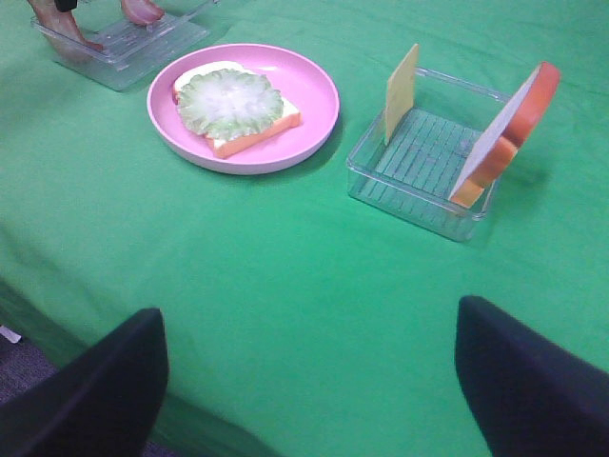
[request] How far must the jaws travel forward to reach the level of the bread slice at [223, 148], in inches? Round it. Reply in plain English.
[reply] Only counting the approach direction, the bread slice at [223, 148] is forward of the fingertip plane by 15 in.
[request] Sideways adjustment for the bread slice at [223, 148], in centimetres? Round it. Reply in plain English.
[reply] The horizontal offset in the image from the tool tip to the bread slice at [223, 148] is 7 cm left.
